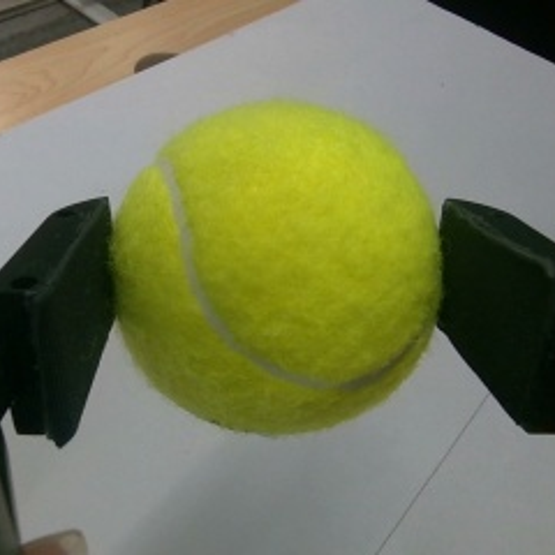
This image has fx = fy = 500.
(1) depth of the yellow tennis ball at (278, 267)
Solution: 88 millimetres.
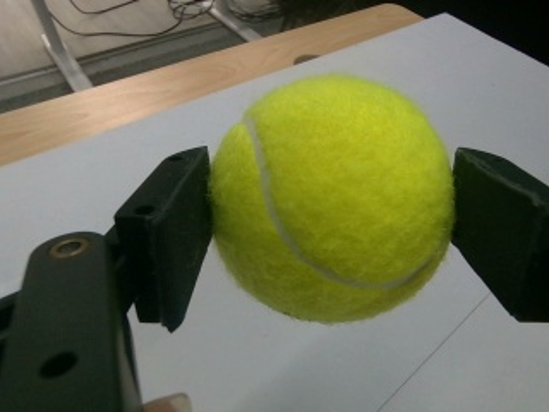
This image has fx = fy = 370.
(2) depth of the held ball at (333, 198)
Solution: 88 millimetres.
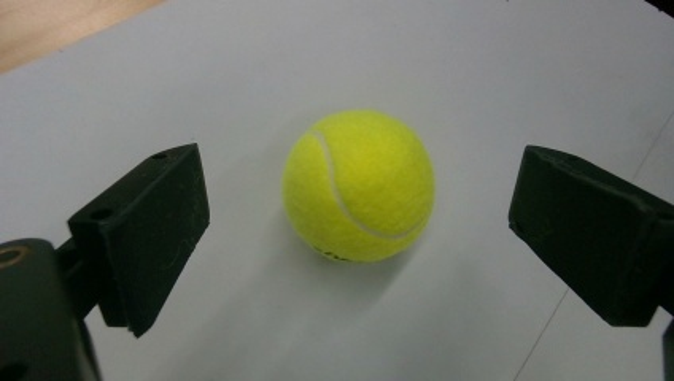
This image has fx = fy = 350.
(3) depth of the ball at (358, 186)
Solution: 123 millimetres.
